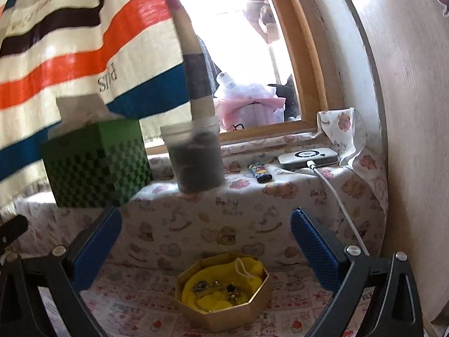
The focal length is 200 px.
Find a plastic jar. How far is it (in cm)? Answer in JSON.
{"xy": [192, 143], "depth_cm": 28.2}
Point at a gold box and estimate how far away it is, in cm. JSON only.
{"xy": [232, 317], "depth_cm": 16.1}
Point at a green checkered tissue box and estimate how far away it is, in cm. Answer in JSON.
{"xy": [96, 164], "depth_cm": 26.7}
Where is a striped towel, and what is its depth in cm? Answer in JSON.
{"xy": [86, 13], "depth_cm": 33.7}
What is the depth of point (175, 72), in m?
0.288
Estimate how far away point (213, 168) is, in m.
0.295
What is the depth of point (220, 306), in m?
0.185
